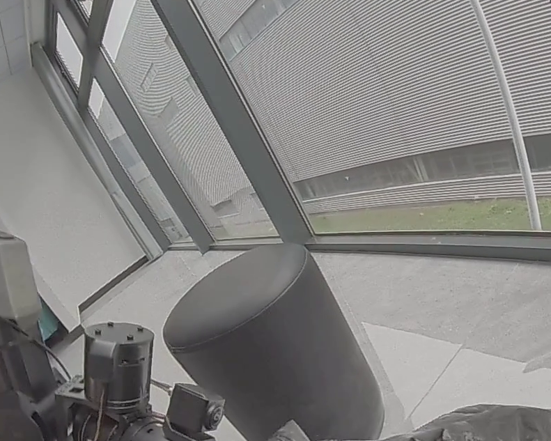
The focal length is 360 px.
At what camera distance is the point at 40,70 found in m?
3.364

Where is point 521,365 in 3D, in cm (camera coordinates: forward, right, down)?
(61.6, 52.5, 28.7)

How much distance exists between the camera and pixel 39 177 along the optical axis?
3.372 m

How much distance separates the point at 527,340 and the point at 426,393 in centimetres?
26.8

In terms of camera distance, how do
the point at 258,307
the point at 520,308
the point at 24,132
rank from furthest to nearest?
the point at 24,132 > the point at 520,308 > the point at 258,307

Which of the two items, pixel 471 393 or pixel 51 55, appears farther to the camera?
pixel 51 55

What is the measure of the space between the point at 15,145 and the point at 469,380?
13.555 ft

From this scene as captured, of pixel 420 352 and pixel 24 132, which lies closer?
pixel 420 352

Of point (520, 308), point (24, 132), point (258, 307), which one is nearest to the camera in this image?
point (258, 307)

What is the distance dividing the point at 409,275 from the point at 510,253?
343 millimetres

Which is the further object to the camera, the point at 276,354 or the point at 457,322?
the point at 457,322

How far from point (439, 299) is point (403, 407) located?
395 millimetres

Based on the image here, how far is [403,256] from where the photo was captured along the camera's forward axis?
1.317 metres

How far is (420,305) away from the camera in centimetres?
99.4

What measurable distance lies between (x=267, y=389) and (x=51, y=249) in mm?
3552

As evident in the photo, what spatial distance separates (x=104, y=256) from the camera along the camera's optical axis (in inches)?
142.89

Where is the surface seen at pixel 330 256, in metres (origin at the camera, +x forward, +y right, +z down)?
(1.659, 0.255, 0.160)

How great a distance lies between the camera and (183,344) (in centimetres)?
55.6

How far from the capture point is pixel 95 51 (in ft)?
8.438

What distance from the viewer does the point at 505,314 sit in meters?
0.772

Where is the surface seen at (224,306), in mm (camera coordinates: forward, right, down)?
(572, -84, 137)

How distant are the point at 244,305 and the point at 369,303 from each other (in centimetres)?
71.0

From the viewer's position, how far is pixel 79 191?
11.765ft
